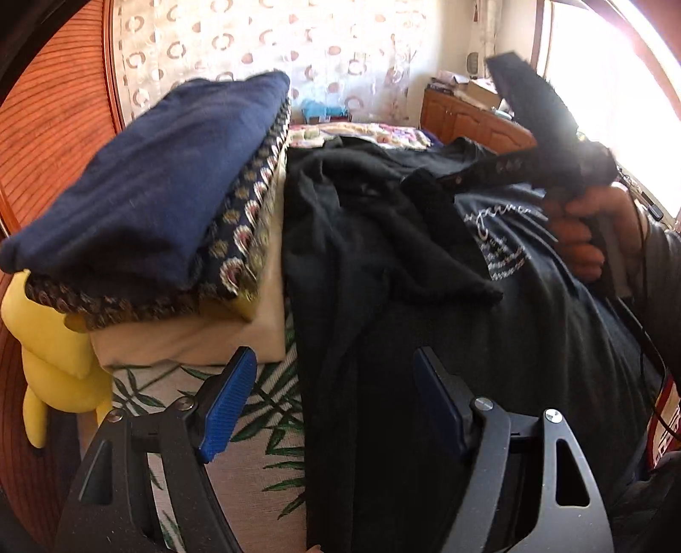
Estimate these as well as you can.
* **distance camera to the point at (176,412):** 6.4 cm
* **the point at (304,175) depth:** 19.9 cm
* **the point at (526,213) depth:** 22.4 cm
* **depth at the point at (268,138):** 16.5 cm
